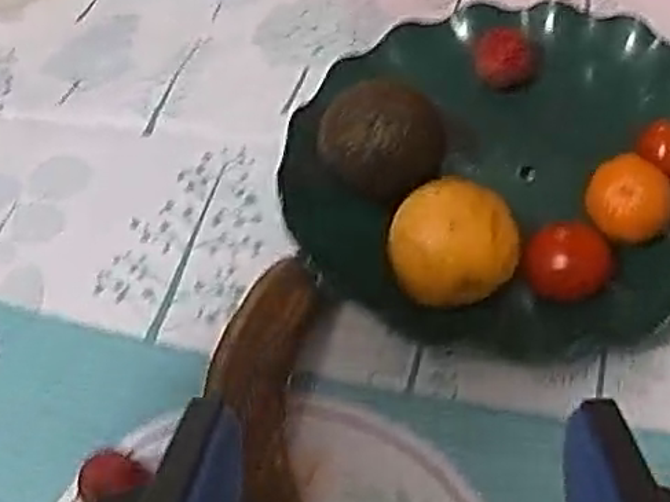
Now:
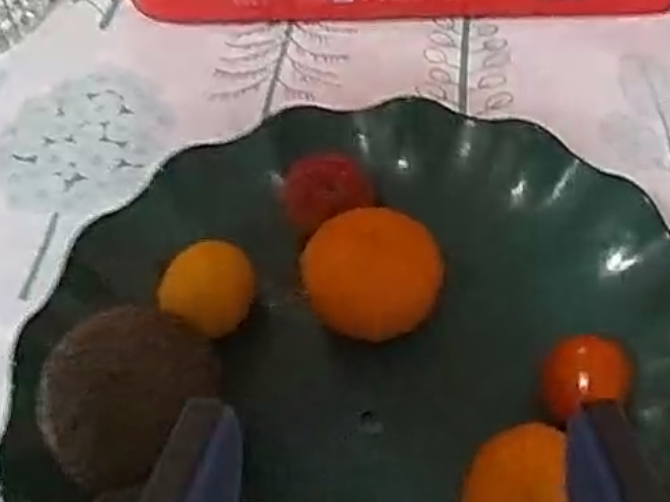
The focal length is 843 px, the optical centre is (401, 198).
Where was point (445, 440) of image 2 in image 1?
[574, 185]
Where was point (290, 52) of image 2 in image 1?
out of view
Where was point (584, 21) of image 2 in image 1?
out of view
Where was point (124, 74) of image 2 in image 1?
out of view
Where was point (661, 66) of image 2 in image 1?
out of view
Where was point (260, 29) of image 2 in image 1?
out of view
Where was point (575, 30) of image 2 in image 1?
out of view
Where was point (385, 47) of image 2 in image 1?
out of view
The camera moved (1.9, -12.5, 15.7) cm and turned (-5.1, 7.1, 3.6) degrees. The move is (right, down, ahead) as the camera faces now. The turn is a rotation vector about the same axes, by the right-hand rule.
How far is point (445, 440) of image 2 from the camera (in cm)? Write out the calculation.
Same point in image 1: (574, 185)
Lens distortion: too large to triangulate
Depth by eye ≈ 26.2 cm
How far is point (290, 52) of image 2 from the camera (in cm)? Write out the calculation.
Same point in image 1: out of view, so can't triangulate
Depth by eye ≈ 38.4 cm
